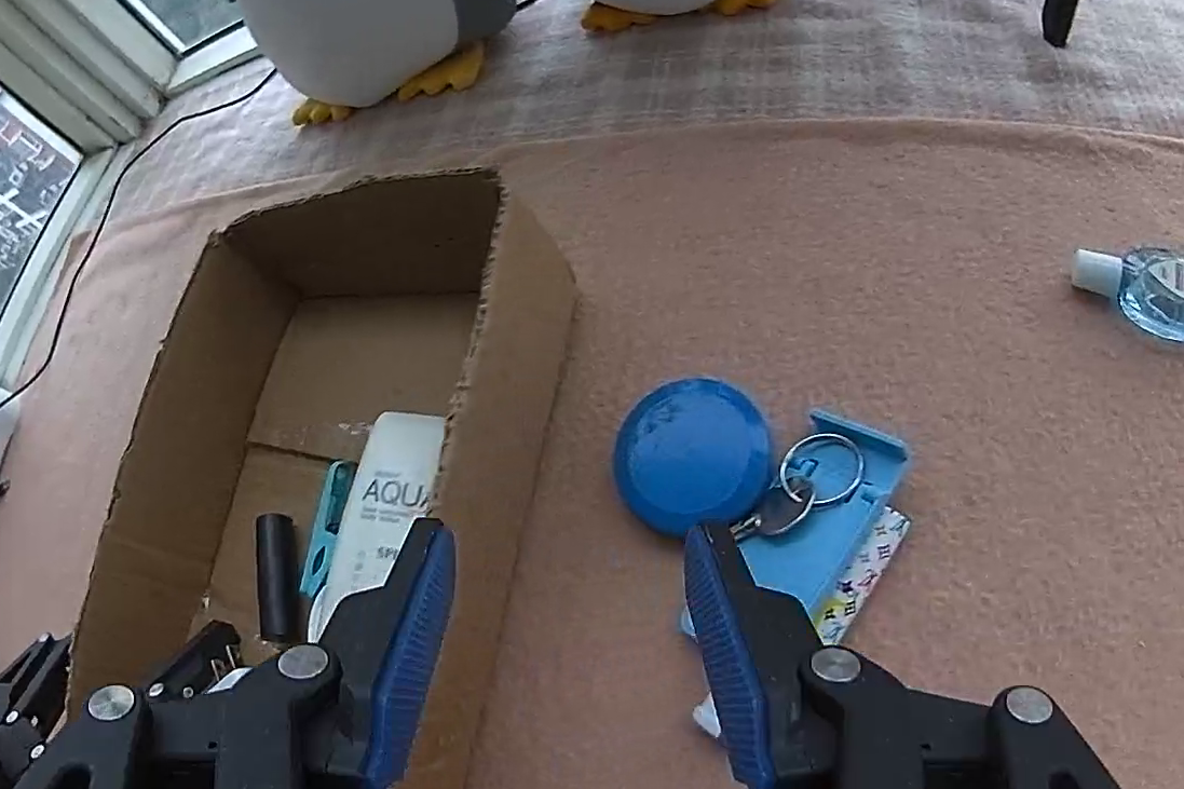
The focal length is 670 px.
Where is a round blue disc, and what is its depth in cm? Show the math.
Location: (693, 454)
Opposite edges: (614, 475), (770, 433)
Apparent span = sqrt((770 - 614)**2 + (475 - 433)**2) = 162 px
Actual span ~ 5.0 cm
Distance from the camera = focal length * actual span / apparent span = 670 * 5.0 / 162 = 20.7 cm
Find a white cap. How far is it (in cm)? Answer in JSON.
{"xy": [1094, 270], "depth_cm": 16.8}
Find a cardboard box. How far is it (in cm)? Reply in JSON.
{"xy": [423, 294], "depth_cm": 28.4}
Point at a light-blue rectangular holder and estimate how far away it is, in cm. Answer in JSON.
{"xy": [801, 561], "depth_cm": 17.2}
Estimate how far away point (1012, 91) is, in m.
0.220
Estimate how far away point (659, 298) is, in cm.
24.3
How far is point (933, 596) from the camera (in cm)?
16.3
